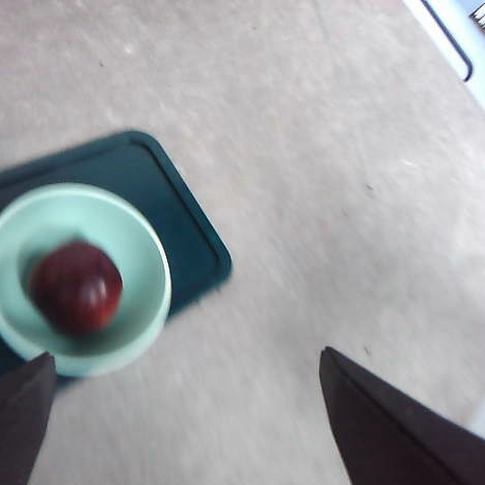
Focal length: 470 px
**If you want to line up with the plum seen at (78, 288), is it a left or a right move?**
left

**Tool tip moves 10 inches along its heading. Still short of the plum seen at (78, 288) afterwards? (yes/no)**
no

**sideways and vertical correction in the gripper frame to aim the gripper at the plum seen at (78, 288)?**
2.8 inches left, 2.2 inches down

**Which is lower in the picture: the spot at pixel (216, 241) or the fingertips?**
the fingertips

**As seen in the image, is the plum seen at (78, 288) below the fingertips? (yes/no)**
no

